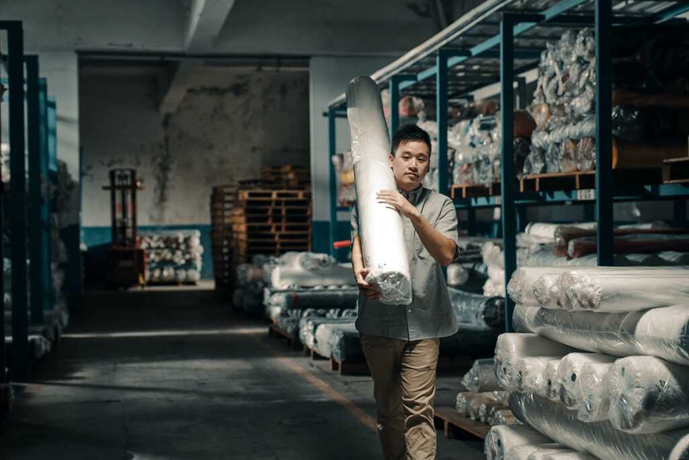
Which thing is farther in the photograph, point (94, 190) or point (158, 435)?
point (94, 190)

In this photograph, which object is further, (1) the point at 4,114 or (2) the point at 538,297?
(1) the point at 4,114

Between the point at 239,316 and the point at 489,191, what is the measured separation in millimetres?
6505

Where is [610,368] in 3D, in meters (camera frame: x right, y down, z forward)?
(1.03, 0.53, 2.96)

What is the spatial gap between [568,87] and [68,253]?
1039cm

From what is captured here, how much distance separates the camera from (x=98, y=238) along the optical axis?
20.1 meters

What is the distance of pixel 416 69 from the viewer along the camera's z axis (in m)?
9.12

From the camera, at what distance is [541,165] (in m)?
5.65

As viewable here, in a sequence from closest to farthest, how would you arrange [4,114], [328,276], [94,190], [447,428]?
1. [447,428]
2. [328,276]
3. [4,114]
4. [94,190]

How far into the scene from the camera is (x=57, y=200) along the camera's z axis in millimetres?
11320

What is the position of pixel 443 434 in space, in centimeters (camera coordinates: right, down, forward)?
(65, 135, 505)

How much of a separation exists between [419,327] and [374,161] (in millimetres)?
794

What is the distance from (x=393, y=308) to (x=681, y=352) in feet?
3.84

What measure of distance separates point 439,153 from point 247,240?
6.94 meters

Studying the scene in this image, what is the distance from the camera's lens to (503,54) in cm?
574

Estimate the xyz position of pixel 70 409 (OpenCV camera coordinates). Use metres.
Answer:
(-2.10, 1.38, 5.88)

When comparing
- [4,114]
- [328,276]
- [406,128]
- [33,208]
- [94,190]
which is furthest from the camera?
[94,190]

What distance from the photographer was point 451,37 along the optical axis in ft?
21.9

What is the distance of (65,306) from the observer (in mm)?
11320

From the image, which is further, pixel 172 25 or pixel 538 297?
pixel 172 25

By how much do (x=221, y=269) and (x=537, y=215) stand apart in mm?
7259

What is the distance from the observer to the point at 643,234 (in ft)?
18.5

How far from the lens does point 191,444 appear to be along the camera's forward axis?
16.0ft
